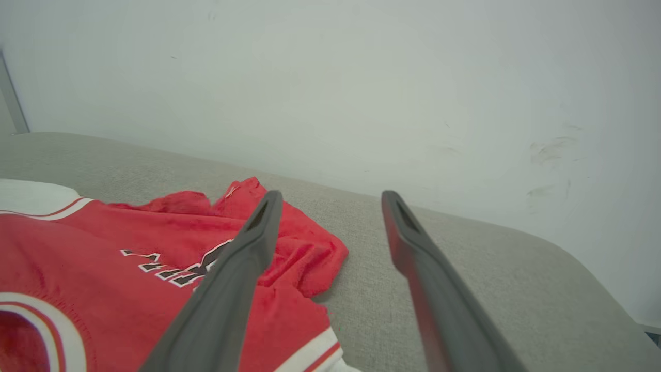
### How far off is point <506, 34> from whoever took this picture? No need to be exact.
approx. 434 millimeters

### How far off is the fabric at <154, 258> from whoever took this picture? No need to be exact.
approx. 237 millimeters

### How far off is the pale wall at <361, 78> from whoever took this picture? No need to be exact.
approx. 513 millimeters

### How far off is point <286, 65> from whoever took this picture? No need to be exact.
approx. 531 millimeters

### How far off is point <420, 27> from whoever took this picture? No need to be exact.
approx. 457 millimeters

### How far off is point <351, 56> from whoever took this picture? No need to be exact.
approx. 499 millimeters

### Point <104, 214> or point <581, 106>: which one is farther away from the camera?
point <581, 106>

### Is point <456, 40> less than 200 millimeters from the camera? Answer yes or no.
no

